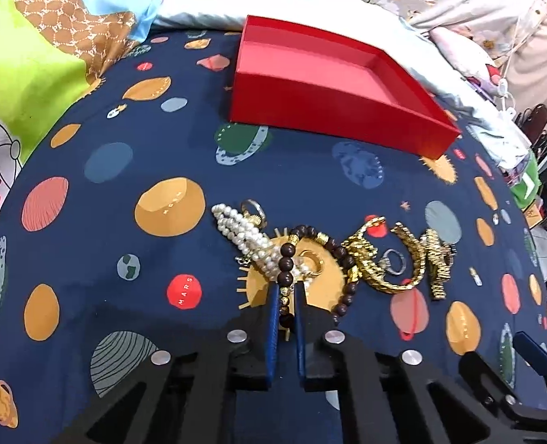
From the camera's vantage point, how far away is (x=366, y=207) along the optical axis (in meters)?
0.182

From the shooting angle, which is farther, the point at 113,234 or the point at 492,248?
the point at 492,248

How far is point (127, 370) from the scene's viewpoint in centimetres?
9.4

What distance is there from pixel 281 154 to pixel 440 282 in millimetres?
162

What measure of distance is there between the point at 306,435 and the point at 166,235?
0.452 ft

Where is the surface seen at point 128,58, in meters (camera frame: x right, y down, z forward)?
(-0.207, -0.228, 0.249)

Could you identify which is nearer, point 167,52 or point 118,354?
point 118,354

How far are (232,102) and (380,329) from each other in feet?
0.644

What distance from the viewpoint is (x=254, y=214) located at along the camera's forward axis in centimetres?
15.7

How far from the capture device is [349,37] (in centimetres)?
31.3

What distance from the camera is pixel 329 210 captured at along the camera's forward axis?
0.173m

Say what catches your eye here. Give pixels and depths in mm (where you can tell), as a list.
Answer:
- gold chain [362,252]
- gold ring [313,262]
- dark wooden bead bracelet [286,258]
- gold watch [438,264]: 160 mm
- navy planet-print sheet [123,244]: 128 mm
- silver ring [393,262]

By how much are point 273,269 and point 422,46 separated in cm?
113.7

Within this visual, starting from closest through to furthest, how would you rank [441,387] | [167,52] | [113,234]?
[441,387], [113,234], [167,52]

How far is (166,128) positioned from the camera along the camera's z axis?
0.182 m

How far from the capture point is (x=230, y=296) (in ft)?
0.422

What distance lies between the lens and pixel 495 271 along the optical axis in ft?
0.602

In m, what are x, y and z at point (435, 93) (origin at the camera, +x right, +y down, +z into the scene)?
(0.355, -0.289, 0.413)
